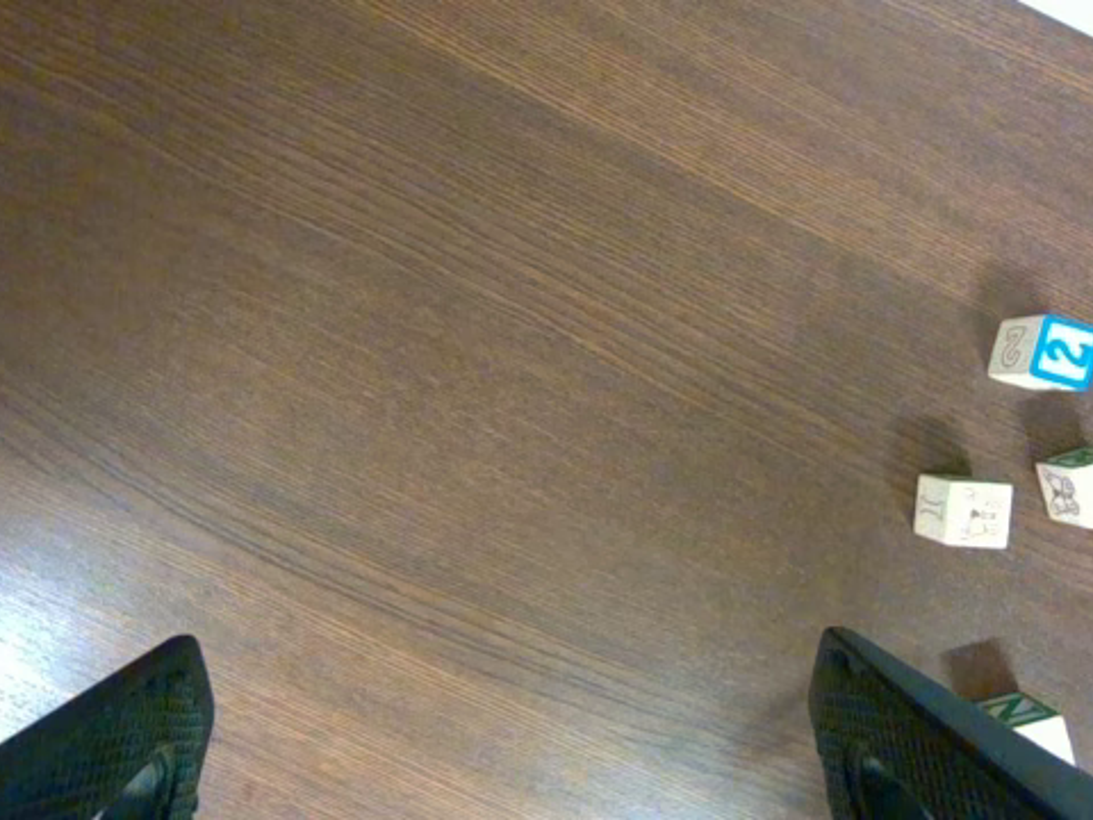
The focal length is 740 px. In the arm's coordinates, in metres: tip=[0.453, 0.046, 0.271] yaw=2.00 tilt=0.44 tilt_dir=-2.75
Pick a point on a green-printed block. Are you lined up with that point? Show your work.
Green-printed block: pixel (1085, 456)
Going straight down, the gripper lands at: (505, 472)
Gap right in the picture ≈ 0.285 m
Gap up in the picture ≈ 0.010 m
Picture right, in the arm's axes = (cos(yaw), sin(yaw)) = (cos(2.00), sin(2.00)) = (-0.416, 0.909)
Picture up, in the arm's axes = (-sin(yaw), cos(yaw)) = (-0.909, -0.416)
Move = gap right × picture right + gap up × picture up = 0.285 × (-0.416, 0.909) + 0.010 × (-0.909, -0.416) = (-0.128, 0.255) m
Target = tip + move = (0.453, 0.046) + (-0.128, 0.255) = (0.325, 0.301) m
Length of the move = √((-0.128)² + 0.255²) = 0.285 m
Lined up (within 0.02 m)? 0.285 ≥ 0.02, so no
